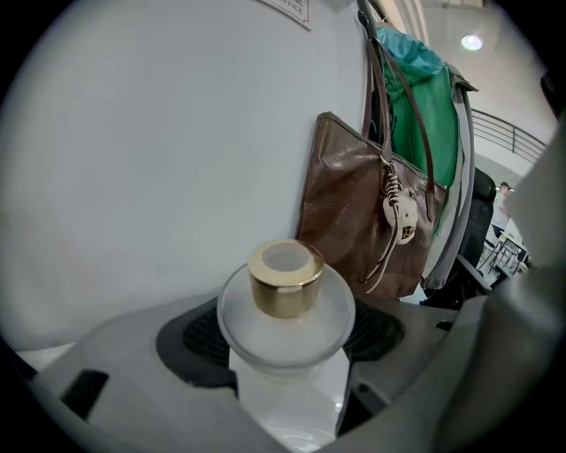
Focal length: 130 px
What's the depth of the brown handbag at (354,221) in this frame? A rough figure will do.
0.17 metres
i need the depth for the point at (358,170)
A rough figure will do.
0.16 metres
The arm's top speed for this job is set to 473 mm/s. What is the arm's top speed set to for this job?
473 mm/s
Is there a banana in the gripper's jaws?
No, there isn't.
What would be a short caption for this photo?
Gripper at a gold-collared bottle, bags hanging behind
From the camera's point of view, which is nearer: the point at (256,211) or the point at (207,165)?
The point at (207,165)
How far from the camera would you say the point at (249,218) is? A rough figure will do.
0.15 metres
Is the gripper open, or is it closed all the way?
Open, with its jaws apart around a bottle.
